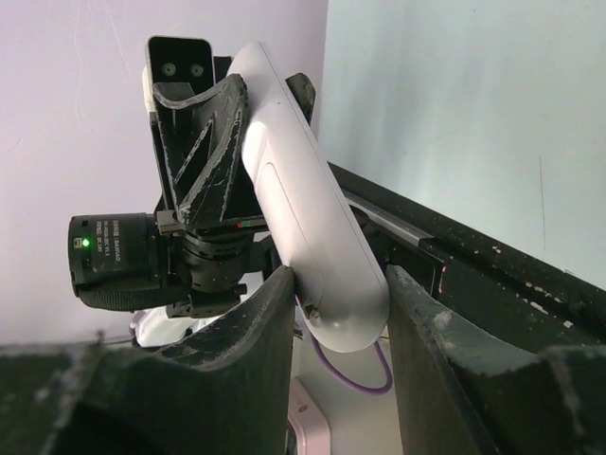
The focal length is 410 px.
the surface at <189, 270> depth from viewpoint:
0.30 metres
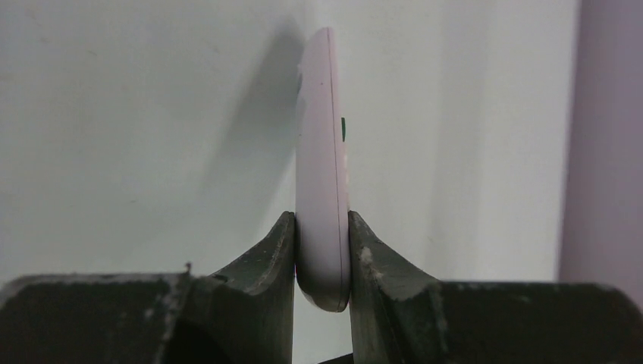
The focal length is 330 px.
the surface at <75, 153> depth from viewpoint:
0.14 metres
